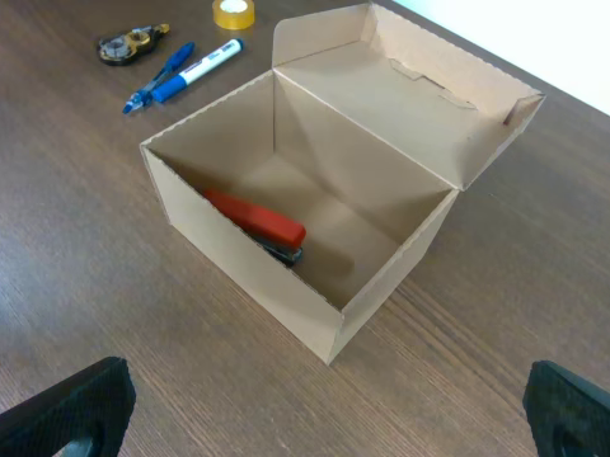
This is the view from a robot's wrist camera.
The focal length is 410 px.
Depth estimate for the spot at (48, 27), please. 54.3 centimeters
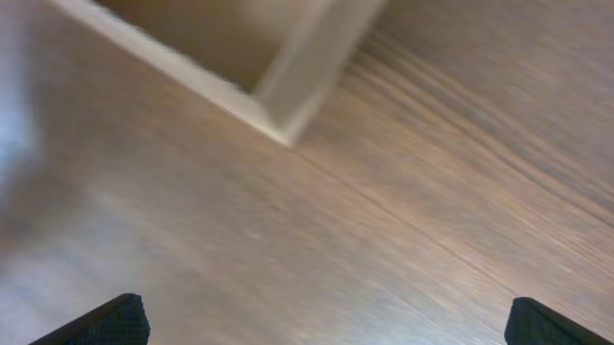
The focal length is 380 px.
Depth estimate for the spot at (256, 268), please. 26.0 centimeters
